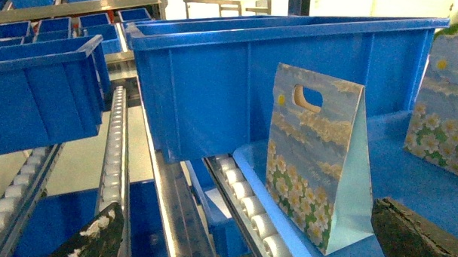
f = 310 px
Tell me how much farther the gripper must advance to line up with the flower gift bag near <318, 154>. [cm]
14.4
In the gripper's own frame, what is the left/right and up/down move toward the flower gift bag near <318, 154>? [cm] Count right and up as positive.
+7.4, -7.1
